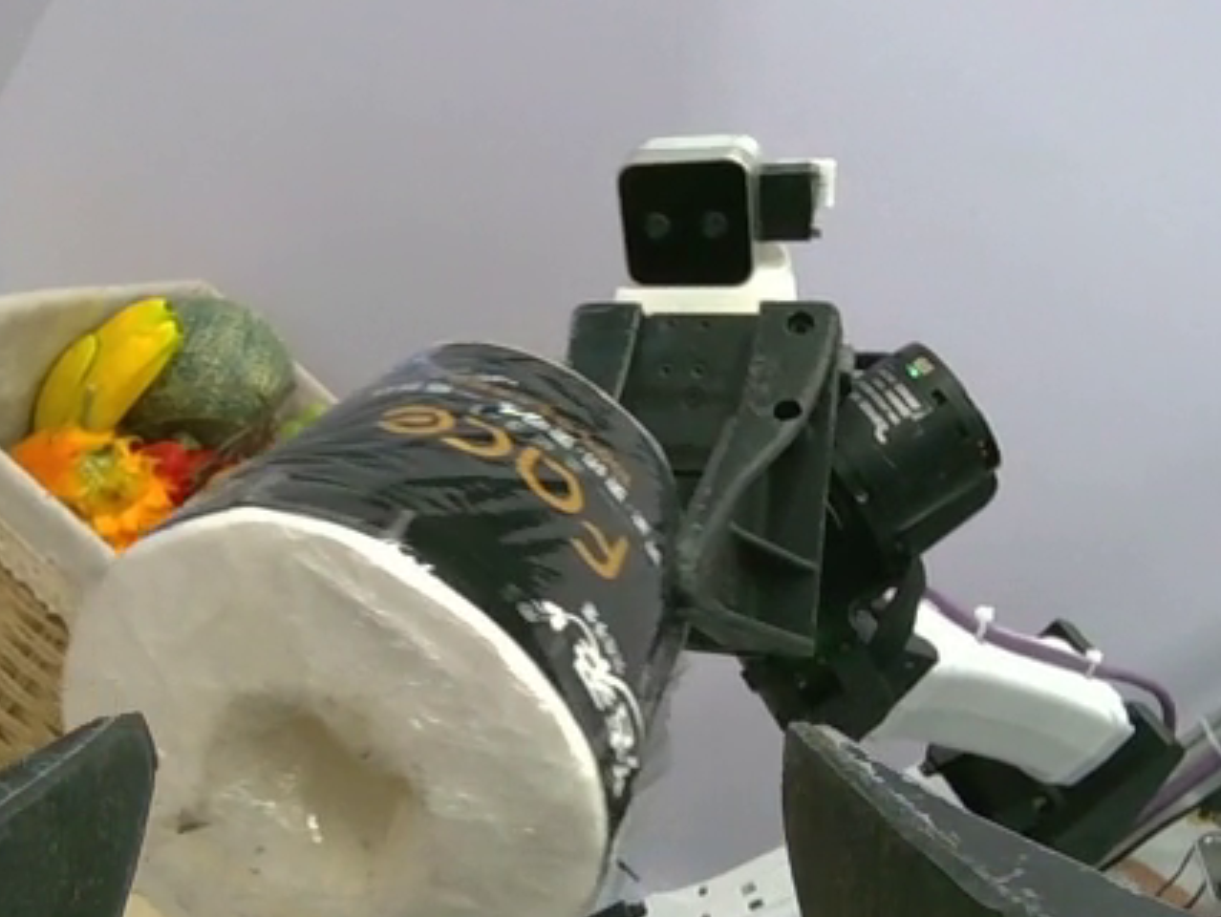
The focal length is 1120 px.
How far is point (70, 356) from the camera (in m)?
0.723
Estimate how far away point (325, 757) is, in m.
0.183
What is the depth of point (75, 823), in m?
0.121
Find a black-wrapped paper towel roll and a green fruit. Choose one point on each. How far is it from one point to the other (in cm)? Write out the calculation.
Black-wrapped paper towel roll: at (394, 654), depth ≈ 17.0 cm
Green fruit: at (222, 391), depth ≈ 73.9 cm
Difference across the image ≈ 21.7 cm
Depth difference = 73.9 - 17.0 = 56.9 cm
Total distance = √(difference across the image² + depth difference²) = √(21.7² + 56.9²) = 60.9 cm
